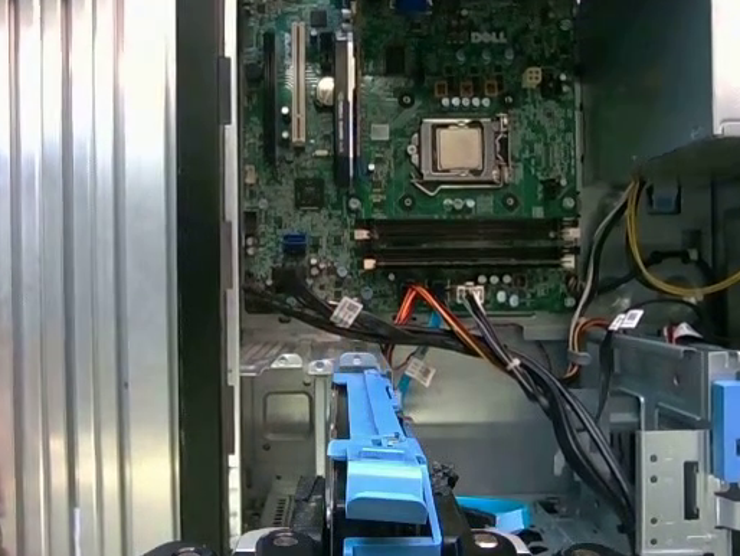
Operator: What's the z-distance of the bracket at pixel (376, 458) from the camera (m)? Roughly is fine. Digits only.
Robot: 0.14
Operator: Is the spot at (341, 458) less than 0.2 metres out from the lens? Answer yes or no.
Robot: Yes.
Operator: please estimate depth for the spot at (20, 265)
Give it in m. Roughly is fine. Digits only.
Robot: 0.42
